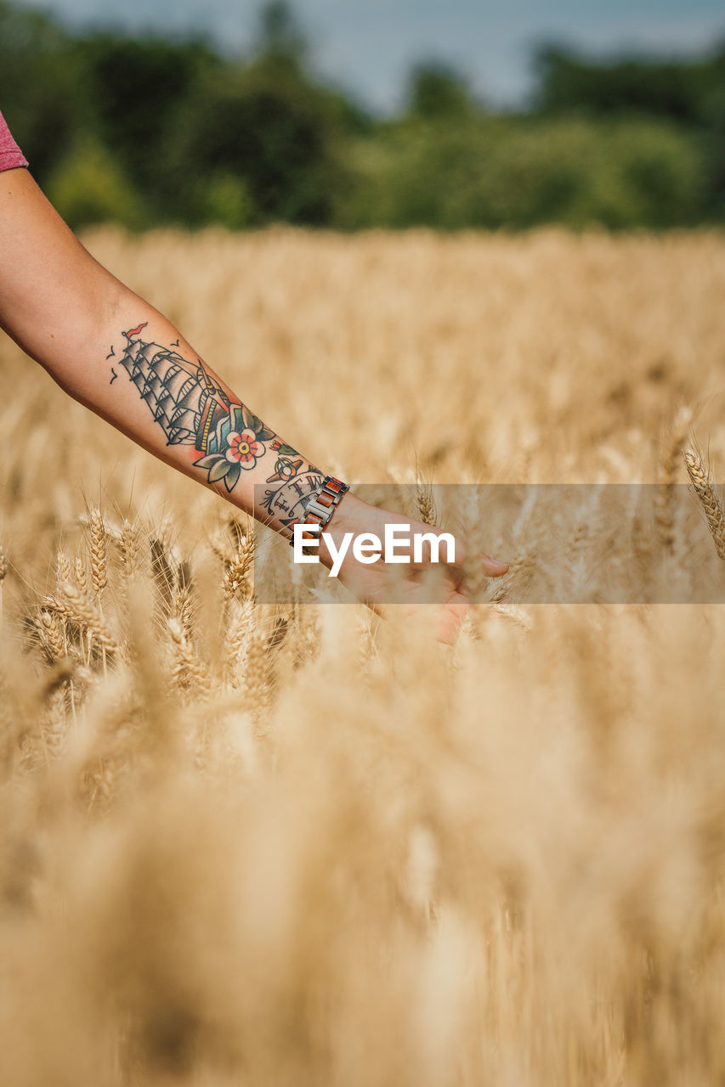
Question: Seen from the camera, which is farther off, the wheat ear at pixel (98, 552) or the spot at (482, 865)?
Answer: The wheat ear at pixel (98, 552).

Question: Does the spot at (715, 832) or the spot at (149, 359) sit farther from the camera?
Answer: The spot at (149, 359).

Question: Measure the straight-line distance from the wheat ear at pixel (98, 552) to the wristwatch at pixel (321, 508).
Answer: 0.186m.

Question: Compute the depth of the wristwatch at pixel (321, 508) in camera coordinates.
Answer: 0.855m.

Question: From the camera, how far is the spot at (341, 551)?
Answer: 0.853m.

Question: what's the real distance the spot at (482, 865) to the spot at (149, 359)
Answer: 0.500m.

